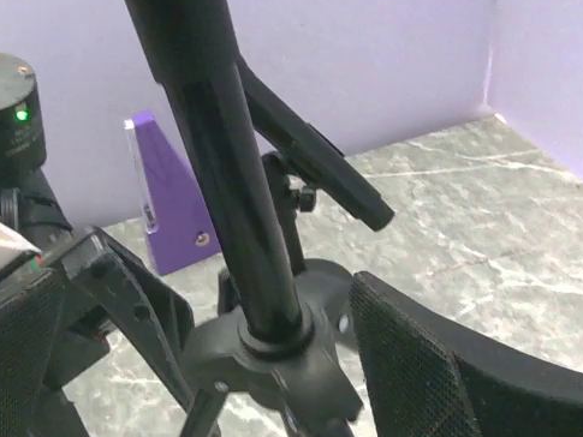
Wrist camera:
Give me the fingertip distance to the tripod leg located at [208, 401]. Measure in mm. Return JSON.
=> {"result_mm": 72}
